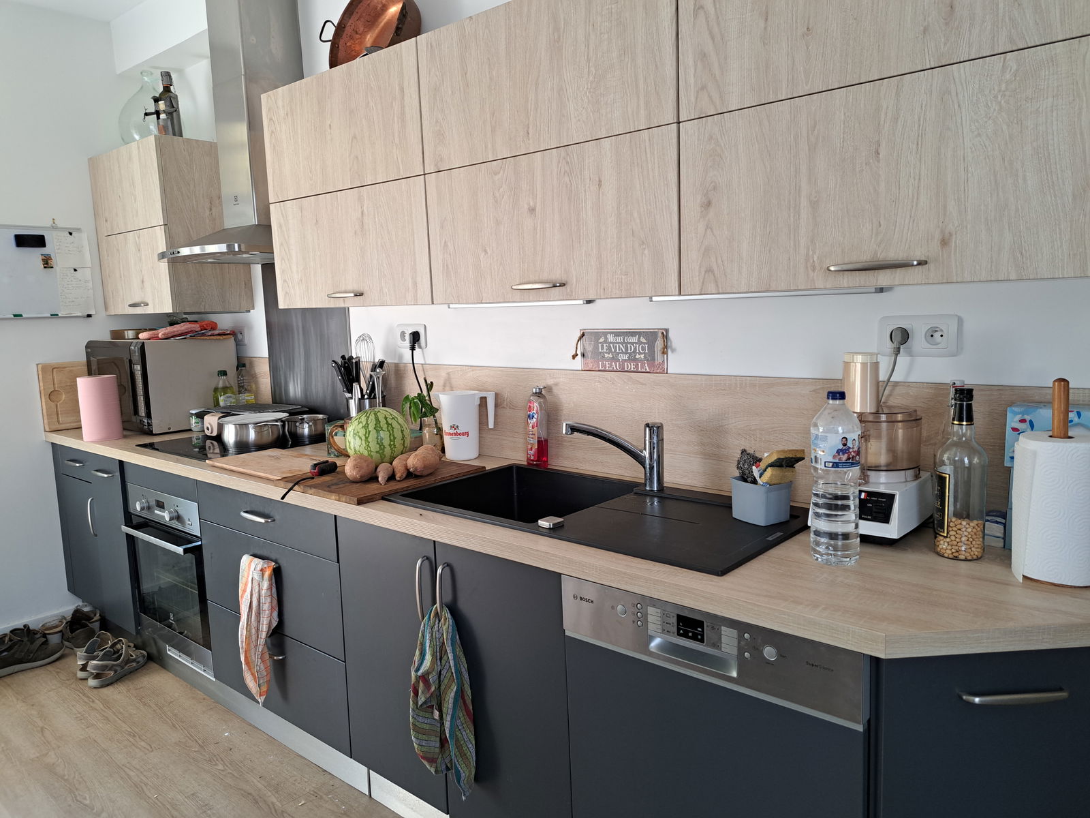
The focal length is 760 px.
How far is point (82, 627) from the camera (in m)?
3.34
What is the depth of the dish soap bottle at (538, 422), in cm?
235.4
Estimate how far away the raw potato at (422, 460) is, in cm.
226.3
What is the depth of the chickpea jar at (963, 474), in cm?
146.4
